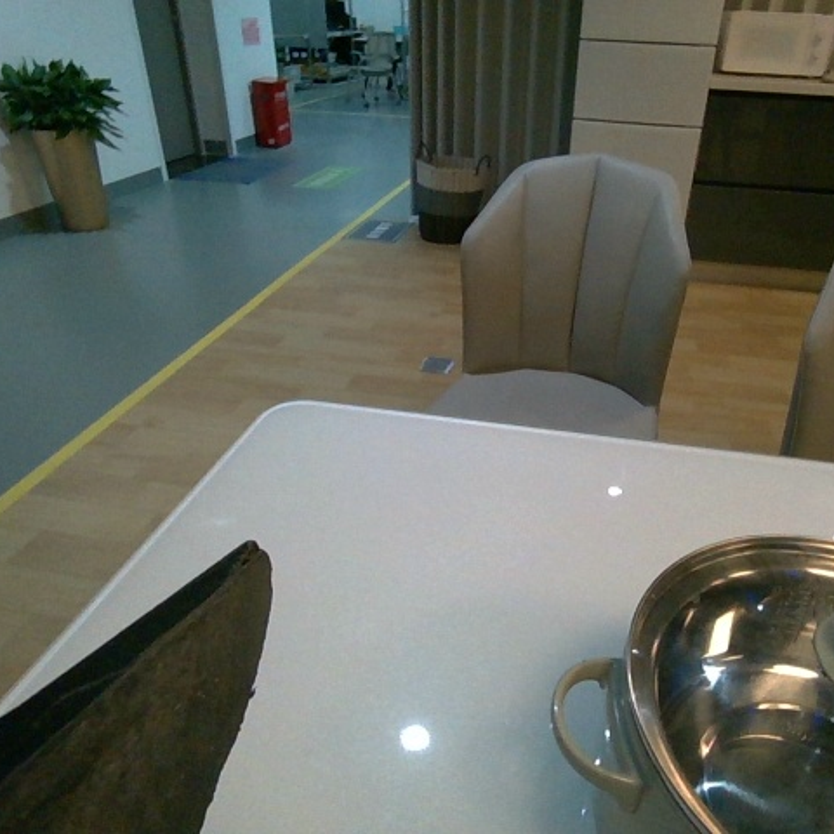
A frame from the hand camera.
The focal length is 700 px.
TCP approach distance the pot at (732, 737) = 19 centimetres
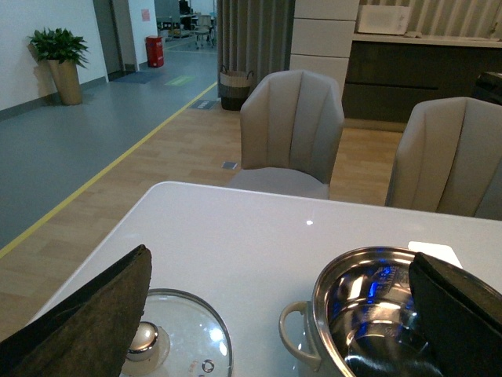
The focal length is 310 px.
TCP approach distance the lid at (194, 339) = 21 centimetres
